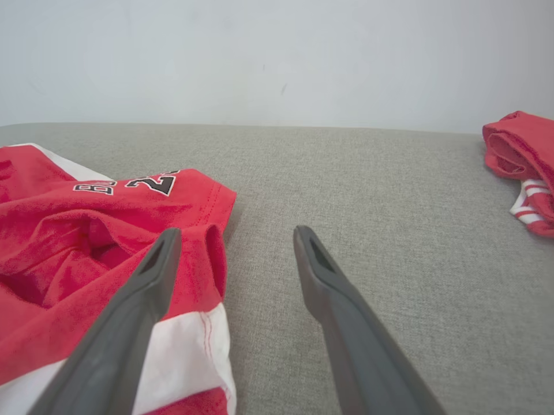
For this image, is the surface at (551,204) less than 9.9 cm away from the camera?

no

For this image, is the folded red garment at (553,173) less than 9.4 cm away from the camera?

no

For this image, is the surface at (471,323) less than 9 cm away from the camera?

no

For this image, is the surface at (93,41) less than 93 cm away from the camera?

yes

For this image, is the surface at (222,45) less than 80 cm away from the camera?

yes

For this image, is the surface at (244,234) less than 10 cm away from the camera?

no

